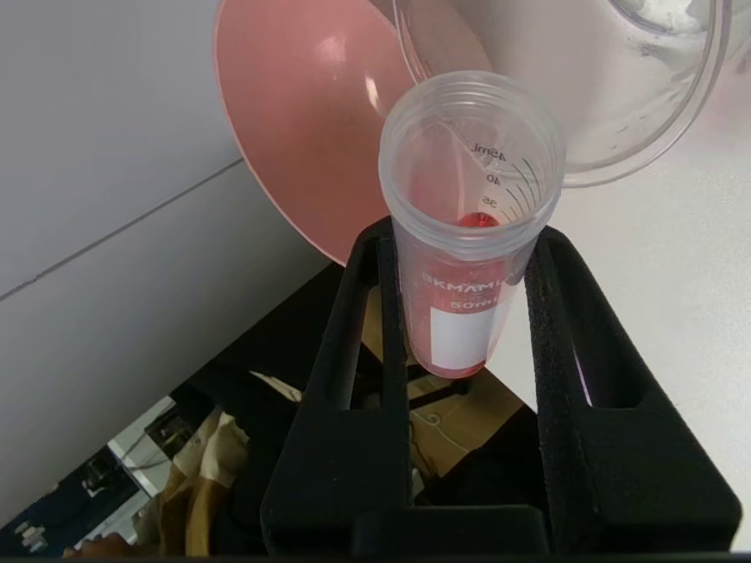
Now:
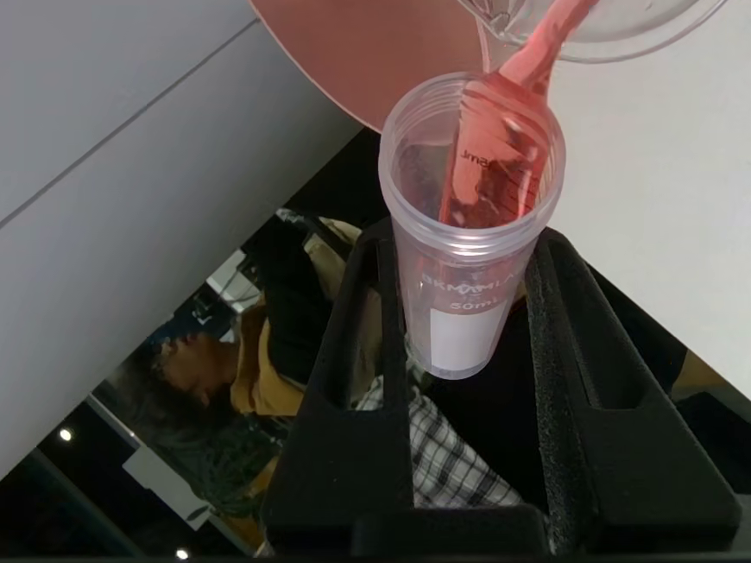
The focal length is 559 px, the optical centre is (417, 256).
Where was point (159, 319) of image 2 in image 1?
[59, 475]
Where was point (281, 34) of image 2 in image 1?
[262, 174]
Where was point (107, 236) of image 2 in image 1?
[30, 369]
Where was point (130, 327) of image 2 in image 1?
[24, 483]
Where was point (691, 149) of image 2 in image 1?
[629, 296]
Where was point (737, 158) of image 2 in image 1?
[669, 303]
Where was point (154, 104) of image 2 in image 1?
[114, 236]
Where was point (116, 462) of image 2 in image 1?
out of view
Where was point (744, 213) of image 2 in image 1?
[679, 356]
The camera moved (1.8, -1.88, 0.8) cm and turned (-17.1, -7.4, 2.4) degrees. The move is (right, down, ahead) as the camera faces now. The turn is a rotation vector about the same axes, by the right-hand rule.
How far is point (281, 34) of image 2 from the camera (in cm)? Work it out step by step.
Match in image 1: (262, 174)
Lens distortion: small
With the camera's turn undone = (262, 174) rotated by (17.1, 7.4, -2.4) degrees = (320, 1)
Disparity in x = 320 − 281 = 39 px
Pixels from centre = 320 − 417 = -97 px
Depth = (focal length × move right − pixels from centre × move ahead) ÷ disparity = (559 × 1.8 − (-97) × 0.8) ÷ 39 = (1006.2 − (-77.6)) ÷ 39 = 1083.8 ÷ 39 = 27.8 cm
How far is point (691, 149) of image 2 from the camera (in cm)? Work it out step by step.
Match in image 1: (629, 296)
Lens distortion: small
With the camera's turn undone = (629, 296) rotated by (17.1, 7.4, -2.4) degrees = (722, 112)
Disparity in y = 112 − 149 = -37 px
Pixels from centre = 112 − 256 = -144 px
Depth = (focal length × move down − pixels from centre × move ahead) ÷ disparity = (559 × (-1.88) − (-144) × 0.8) ÷ (-37) = (-1050.92 − (-115.2)) ÷ (-37) = -935.72 ÷ (-37) = 25.3 cm
